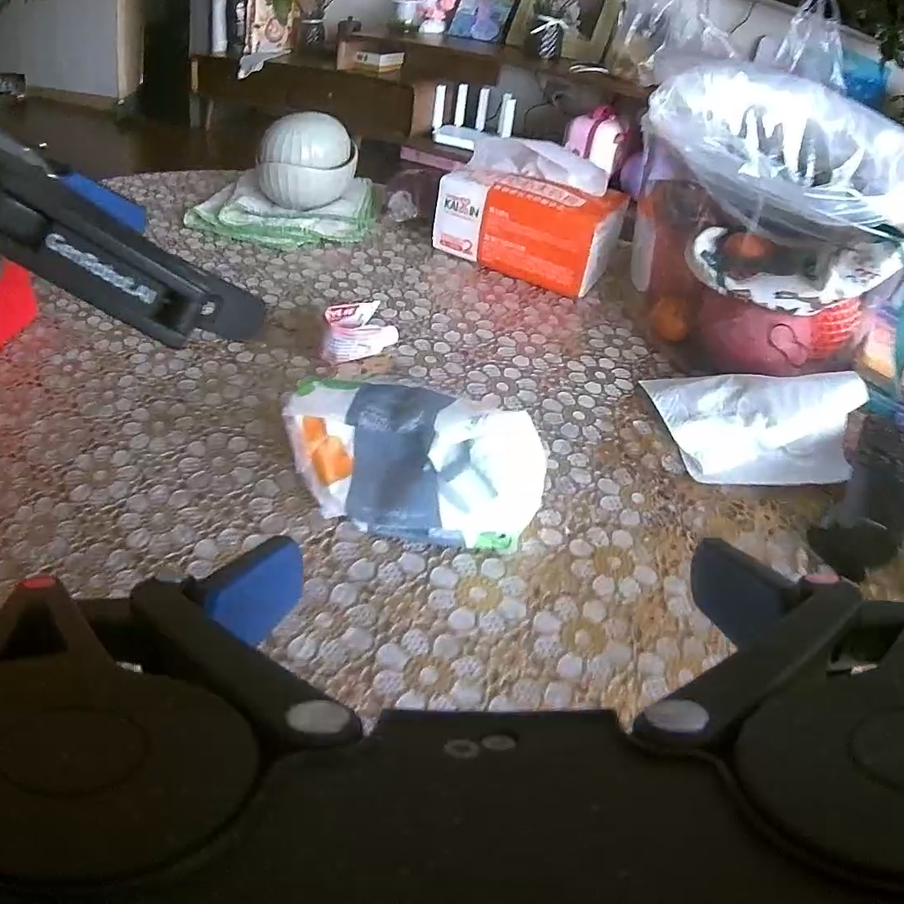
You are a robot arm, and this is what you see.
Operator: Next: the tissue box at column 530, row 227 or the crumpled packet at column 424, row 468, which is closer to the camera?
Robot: Pretty sure it's the crumpled packet.
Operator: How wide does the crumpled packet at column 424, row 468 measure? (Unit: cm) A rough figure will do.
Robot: I'd say 7 cm.
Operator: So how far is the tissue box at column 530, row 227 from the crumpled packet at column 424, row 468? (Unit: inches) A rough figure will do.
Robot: I'd say 10 in.
